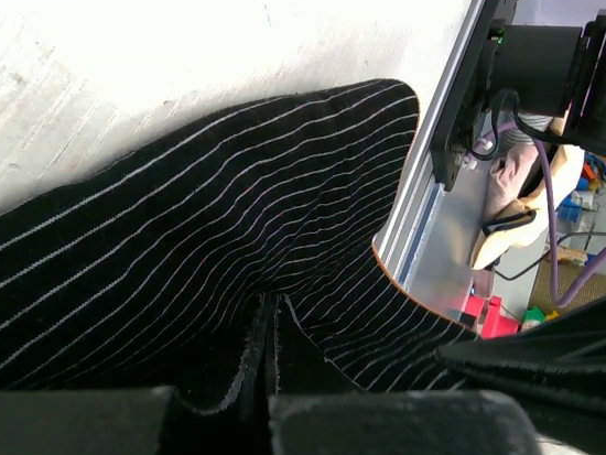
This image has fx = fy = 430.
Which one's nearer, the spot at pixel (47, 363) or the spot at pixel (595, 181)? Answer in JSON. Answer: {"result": "spot at pixel (47, 363)"}
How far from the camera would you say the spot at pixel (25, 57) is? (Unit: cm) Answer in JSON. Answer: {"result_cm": 6.7}
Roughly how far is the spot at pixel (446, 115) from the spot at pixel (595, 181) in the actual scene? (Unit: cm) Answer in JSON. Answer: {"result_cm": 264.1}
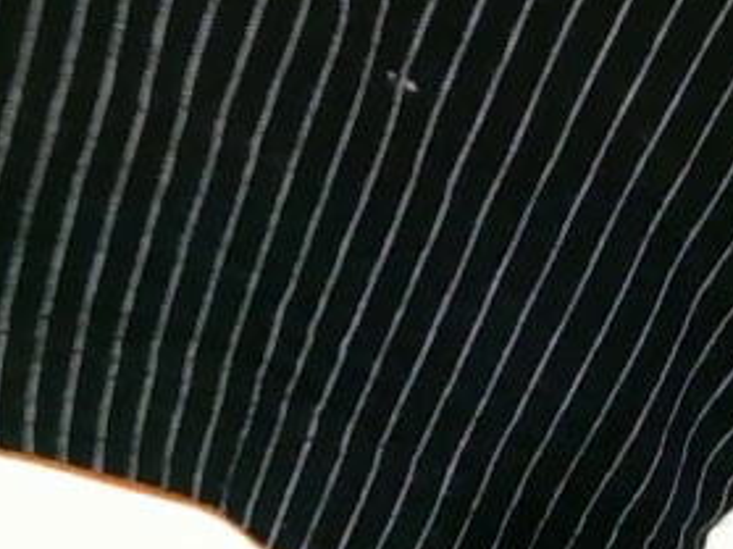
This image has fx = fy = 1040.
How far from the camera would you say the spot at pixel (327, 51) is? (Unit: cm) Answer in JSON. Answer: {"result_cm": 13.2}
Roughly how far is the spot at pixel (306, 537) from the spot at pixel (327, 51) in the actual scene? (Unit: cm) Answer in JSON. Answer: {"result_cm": 8.1}
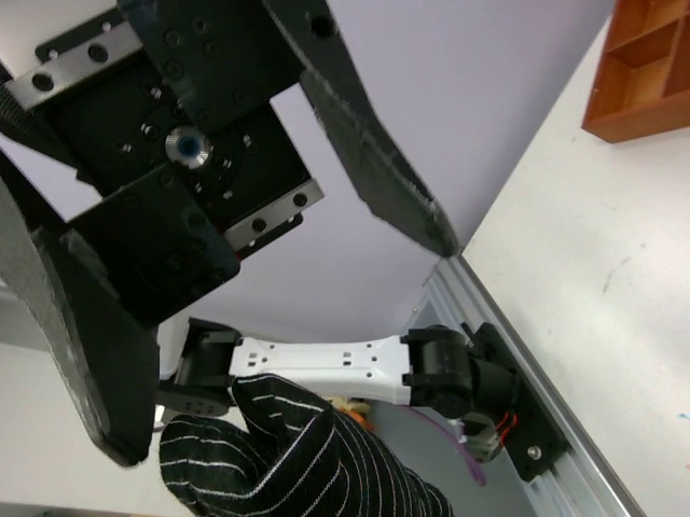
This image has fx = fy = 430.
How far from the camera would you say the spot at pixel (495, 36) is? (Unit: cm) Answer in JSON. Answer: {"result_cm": 45.9}
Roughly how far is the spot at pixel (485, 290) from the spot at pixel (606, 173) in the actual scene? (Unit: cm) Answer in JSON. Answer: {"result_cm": 19.5}
